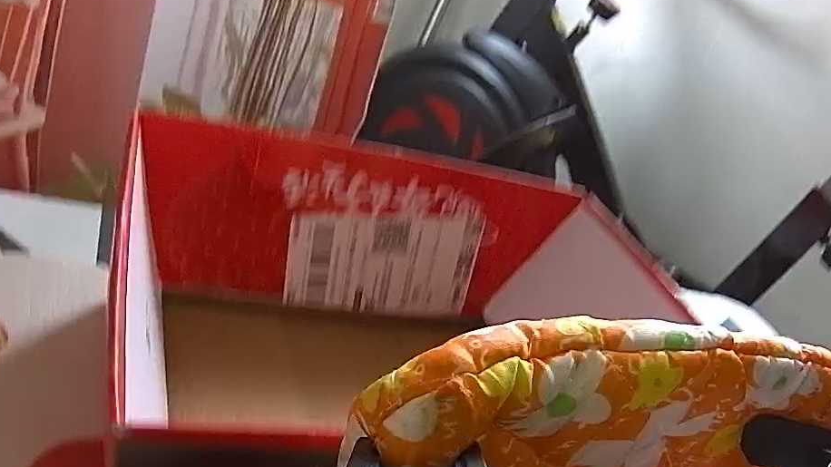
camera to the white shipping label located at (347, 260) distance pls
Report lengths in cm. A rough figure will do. 44 cm
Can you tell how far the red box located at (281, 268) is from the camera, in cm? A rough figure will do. 42 cm
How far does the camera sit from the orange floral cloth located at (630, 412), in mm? 166 mm
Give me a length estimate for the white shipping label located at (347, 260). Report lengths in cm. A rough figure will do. 13 cm
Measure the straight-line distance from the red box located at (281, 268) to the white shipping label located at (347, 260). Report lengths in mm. 43 mm
